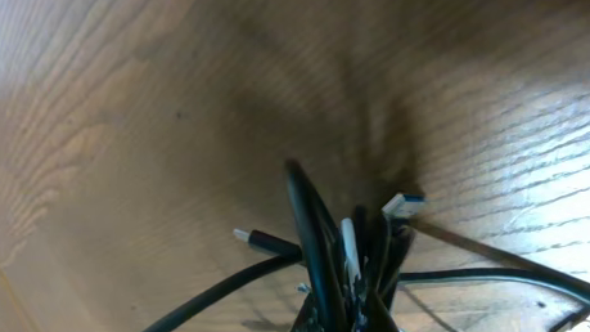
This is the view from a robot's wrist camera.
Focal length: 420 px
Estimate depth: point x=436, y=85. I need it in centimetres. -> About 13.8 centimetres from the camera.
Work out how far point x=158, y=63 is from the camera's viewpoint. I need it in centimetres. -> 23.7 centimetres.
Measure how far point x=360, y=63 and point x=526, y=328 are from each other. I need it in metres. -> I get 0.119 metres.
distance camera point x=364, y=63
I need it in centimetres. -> About 15.4 centimetres.
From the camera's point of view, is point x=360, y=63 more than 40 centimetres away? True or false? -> false
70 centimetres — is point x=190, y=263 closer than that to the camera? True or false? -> true
